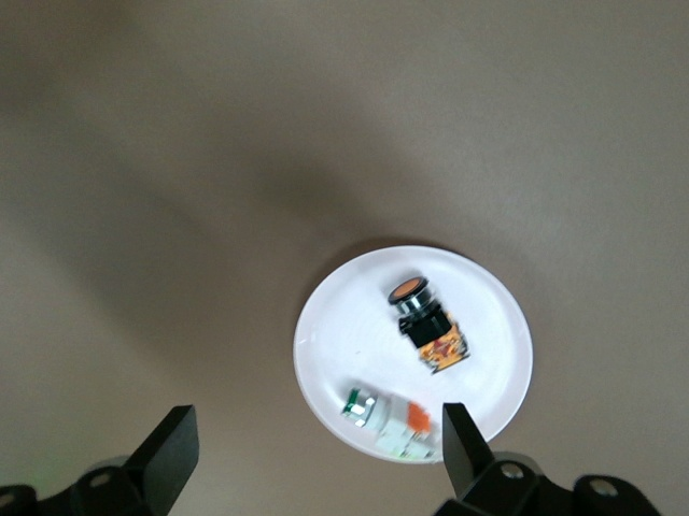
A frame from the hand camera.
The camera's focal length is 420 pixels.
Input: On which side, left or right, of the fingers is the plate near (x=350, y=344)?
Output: right
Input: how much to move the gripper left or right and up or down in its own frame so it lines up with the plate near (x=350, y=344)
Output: right: 1.5 centimeters, down: 2.4 centimeters
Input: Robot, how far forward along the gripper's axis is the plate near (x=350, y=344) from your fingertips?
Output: 15.7 centimeters
